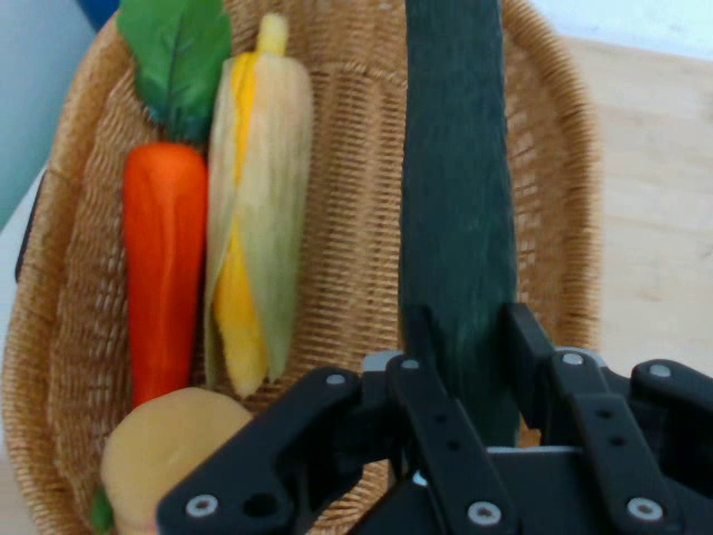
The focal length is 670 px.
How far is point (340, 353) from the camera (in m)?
0.363
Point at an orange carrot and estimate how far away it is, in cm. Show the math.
Pixel: (164, 173)
Endpoints: (127, 274), (202, 274)
Size in the image = 202 − 127 = 75 px
True size ≈ 3.8 cm
Distance from the camera = focal length × true size / size in the image = 670 × 3.8 / 75 = 33.9 cm
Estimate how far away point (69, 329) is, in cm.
34.2
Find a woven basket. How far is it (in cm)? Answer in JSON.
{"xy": [65, 378], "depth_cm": 33.6}
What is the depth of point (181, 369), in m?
0.344
